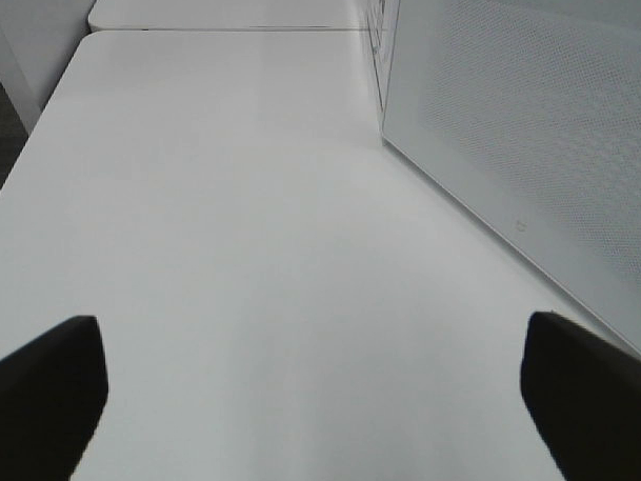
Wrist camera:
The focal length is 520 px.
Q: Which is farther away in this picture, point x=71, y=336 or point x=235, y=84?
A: Point x=235, y=84
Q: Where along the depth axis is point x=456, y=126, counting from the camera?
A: 0.427 m
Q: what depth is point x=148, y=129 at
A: 0.539 m
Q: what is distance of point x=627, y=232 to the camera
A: 0.335 m
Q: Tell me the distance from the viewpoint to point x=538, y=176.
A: 0.376 m
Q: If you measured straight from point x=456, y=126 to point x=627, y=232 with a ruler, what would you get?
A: 0.152 m
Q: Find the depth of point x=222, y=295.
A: 0.405 m
